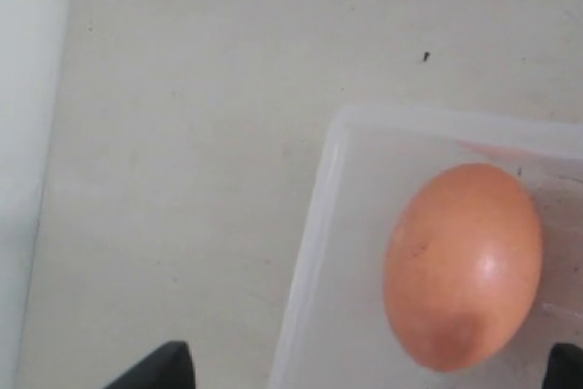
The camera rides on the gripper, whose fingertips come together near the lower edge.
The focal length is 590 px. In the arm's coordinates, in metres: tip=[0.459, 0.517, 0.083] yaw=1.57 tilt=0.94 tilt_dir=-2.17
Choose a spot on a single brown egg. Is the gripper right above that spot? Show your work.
Single brown egg: at (463, 265)
Spot straight below the gripper: (488, 371)
Error right in the picture ~ 0.002 m
Error up in the picture ~ 0.026 m
Picture right, in the arm's axes = (cos(yaw), sin(yaw)) = (cos(1.57), sin(1.57)) = (0.001, 1.000)
Picture up, in the arm's axes = (-sin(yaw), cos(yaw)) = (-1.000, 0.001)
Move = error right * picture right + error up * picture up = 0.002 * (0.001, 1.000) + 0.026 * (-1.000, 0.001) = (-0.026, 0.002) m
Target = tip + move = (0.459, 0.517) + (-0.026, 0.002) = (0.433, 0.519) m
Length of the move = sqrt((-0.026)**2 + 0.002**2) = 0.026 m
Lined up (within 0.02 m)? 0.026 >= 0.02, so no
